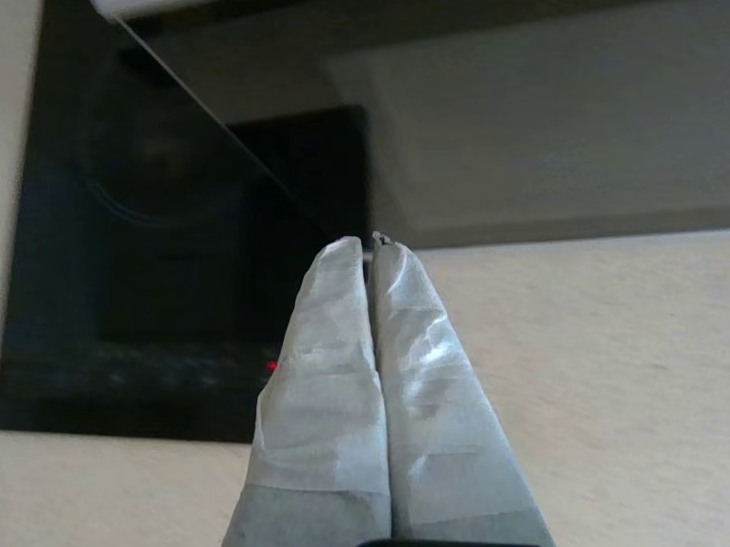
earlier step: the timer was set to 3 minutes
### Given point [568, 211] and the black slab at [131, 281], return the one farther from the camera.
The black slab at [131, 281] is more distant.

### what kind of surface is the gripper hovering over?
a pale beige countertop with a black cooktop

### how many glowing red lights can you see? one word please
one

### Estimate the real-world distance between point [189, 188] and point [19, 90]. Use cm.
Close to 19.9 centimeters.

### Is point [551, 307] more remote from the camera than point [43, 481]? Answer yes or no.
No.

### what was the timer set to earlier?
3 minutes

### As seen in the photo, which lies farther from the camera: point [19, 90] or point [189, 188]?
The farther one is point [19, 90].

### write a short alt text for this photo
a gripper with two silvery, tape-wrapped fingers over a pale countertop with a glossy black cooktop.

